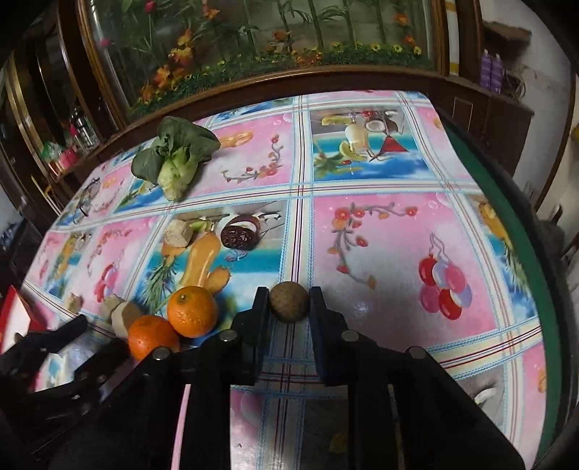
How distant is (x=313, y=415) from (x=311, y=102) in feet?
1.03

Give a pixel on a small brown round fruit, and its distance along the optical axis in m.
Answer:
(288, 301), 0.109 m

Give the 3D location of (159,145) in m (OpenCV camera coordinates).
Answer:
(-0.141, -0.102, 0.201)

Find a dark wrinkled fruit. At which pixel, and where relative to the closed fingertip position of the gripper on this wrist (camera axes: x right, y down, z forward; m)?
(239, 236), offset (-0.033, -0.038, 0.020)

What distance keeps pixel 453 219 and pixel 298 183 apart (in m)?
0.14

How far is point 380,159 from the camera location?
199 mm

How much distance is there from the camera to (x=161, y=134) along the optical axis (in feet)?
0.66

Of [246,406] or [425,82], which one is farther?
[425,82]

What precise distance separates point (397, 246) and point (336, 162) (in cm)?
11.0

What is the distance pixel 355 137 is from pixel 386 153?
0.129 ft

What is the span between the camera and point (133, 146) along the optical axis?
1023mm

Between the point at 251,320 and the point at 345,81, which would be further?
the point at 345,81

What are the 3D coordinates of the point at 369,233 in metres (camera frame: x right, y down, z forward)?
(0.057, -0.004, 0.147)

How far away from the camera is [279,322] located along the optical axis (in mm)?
118

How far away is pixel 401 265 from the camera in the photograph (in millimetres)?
126

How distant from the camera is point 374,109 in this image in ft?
0.73

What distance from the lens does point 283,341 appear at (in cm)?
11.1

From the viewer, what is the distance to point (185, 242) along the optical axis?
165 millimetres
